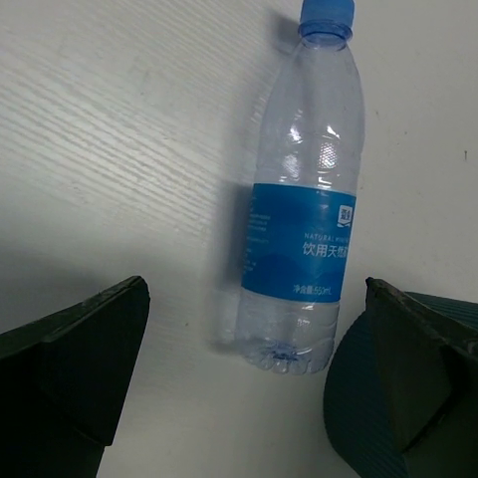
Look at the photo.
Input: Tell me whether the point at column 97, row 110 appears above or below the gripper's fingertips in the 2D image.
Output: Above.
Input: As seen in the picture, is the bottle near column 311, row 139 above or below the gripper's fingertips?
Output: Above.
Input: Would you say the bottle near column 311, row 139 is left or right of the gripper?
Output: Right.
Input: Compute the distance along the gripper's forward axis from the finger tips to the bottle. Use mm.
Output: About 98 millimetres.
